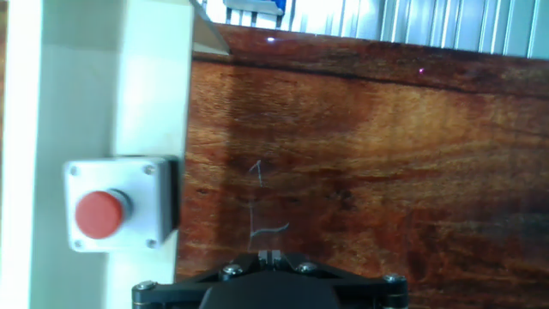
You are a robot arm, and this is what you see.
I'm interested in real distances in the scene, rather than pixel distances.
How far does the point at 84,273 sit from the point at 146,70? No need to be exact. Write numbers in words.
Twenty centimetres.
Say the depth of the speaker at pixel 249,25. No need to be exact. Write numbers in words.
Not in the image.
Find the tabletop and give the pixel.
387,163
